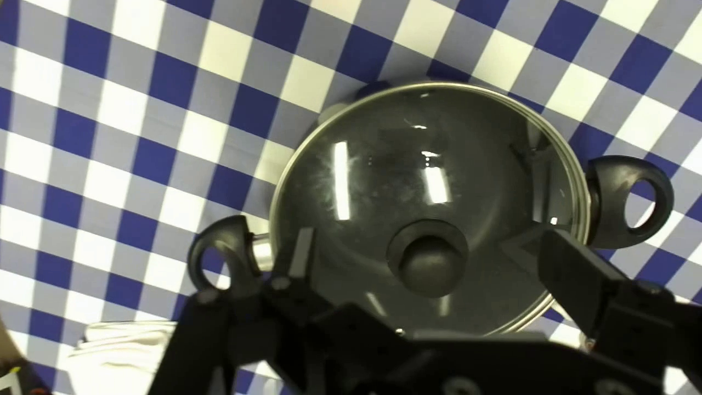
camera to the knob near <432, 269> distance pls About 278 mm
What's the range from the camera to the point at <35, 253>? About 455 mm
Determine whether the point at <147, 137> is positioned farther from the camera than the point at <683, 282>. Yes or no? No
In three-dimensional space, how far apart are the knob near <432, 269> and the point at <147, 137>? About 308 mm
Okay, the point at <311, 293> versus the point at <220, 158>: which one's closer to the camera? The point at <311, 293>
